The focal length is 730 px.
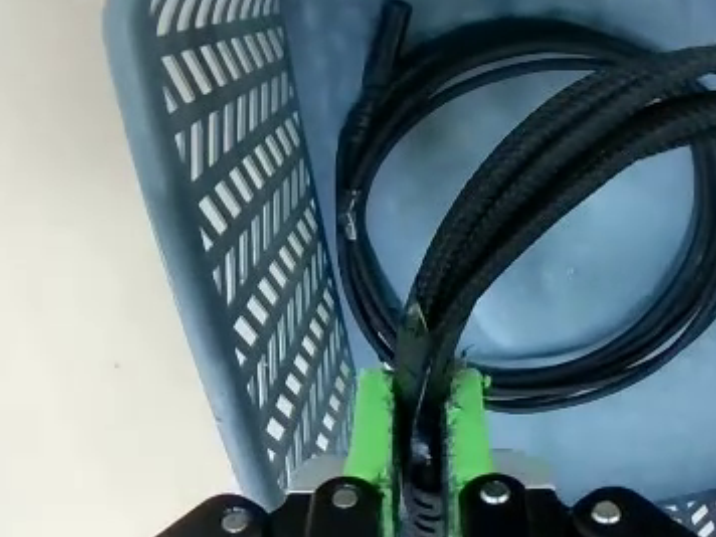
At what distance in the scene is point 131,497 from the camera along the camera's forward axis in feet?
1.272

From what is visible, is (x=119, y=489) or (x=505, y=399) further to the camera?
(x=119, y=489)

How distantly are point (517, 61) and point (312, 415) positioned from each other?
0.481ft

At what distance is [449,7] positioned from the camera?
0.255m

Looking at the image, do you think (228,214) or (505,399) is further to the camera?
(505,399)

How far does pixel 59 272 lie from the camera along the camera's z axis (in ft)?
1.079

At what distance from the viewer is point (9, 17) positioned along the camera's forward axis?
0.279 m

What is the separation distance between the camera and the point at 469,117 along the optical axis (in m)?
0.271

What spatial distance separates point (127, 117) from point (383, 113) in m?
0.124

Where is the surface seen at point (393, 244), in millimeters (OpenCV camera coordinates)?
(14, -10, 298)

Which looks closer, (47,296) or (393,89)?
(393,89)

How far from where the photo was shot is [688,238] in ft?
0.925

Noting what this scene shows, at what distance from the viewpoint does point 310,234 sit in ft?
0.923

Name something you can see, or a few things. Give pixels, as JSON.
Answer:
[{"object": "braided black cable", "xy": [630, 131]}, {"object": "smooth black cable", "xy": [389, 238]}]

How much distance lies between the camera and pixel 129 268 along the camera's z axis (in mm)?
323

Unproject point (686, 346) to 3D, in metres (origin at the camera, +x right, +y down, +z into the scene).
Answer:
(0.140, 0.036, 0.289)

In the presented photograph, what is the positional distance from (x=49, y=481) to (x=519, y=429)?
27.0cm

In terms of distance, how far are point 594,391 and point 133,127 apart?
0.229m
